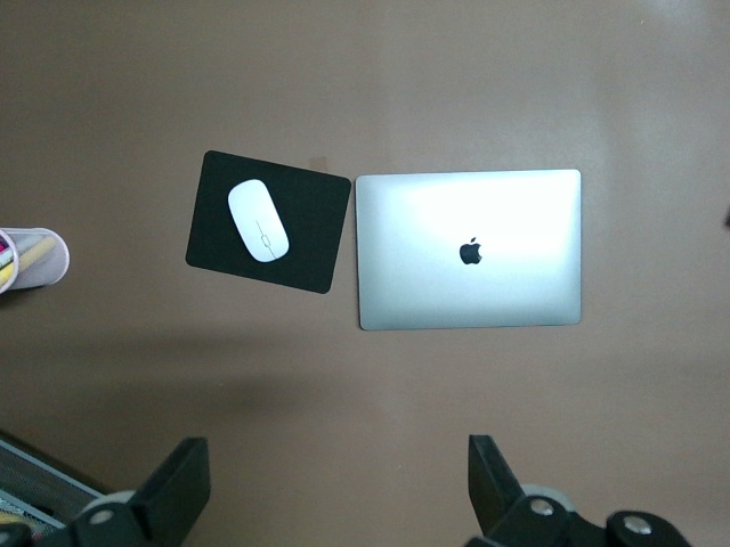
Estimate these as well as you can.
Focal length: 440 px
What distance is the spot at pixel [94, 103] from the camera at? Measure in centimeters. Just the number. 60.2
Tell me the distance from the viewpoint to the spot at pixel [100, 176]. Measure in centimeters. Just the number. 60.9
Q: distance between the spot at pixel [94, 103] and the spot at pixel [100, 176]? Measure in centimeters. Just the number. 9.9
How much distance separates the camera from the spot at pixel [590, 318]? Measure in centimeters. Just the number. 60.9
